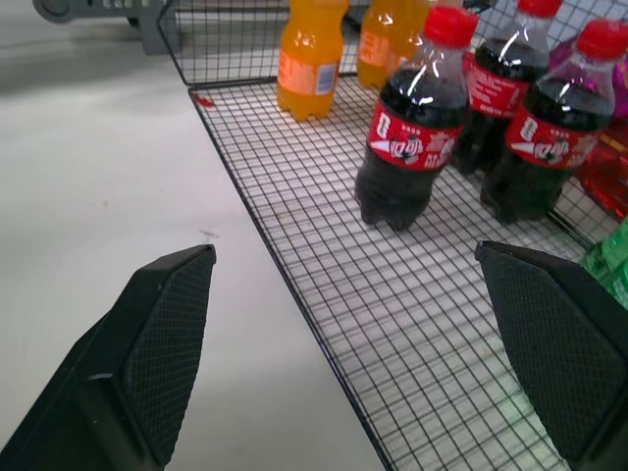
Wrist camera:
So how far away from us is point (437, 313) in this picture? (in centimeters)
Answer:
I'd estimate 26.8 centimeters.
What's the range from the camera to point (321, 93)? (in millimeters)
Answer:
Roughly 387 millimeters.
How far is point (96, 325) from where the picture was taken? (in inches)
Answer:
Point (96, 325) sits about 2.5 inches away.
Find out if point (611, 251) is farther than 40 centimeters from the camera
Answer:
nope
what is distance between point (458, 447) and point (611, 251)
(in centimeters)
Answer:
Roughly 16.7 centimeters in a straight line.
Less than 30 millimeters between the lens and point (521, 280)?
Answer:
nope
